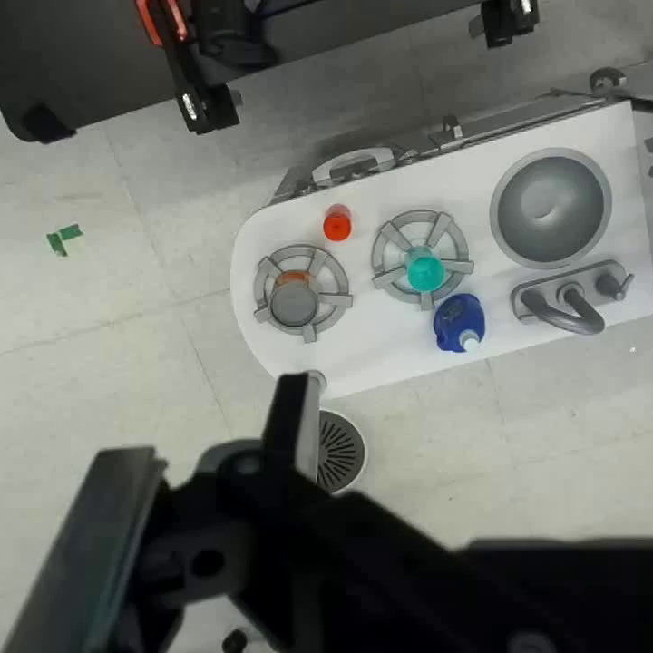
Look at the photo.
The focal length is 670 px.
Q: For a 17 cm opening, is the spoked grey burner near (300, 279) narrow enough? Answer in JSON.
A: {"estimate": true}
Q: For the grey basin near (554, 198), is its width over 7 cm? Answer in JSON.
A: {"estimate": true}
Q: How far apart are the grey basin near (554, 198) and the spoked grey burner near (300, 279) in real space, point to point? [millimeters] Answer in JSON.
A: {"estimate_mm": 364}
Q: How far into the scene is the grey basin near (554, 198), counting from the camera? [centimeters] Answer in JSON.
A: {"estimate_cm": 91.2}
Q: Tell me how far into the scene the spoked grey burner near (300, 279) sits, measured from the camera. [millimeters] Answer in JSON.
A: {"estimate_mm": 877}
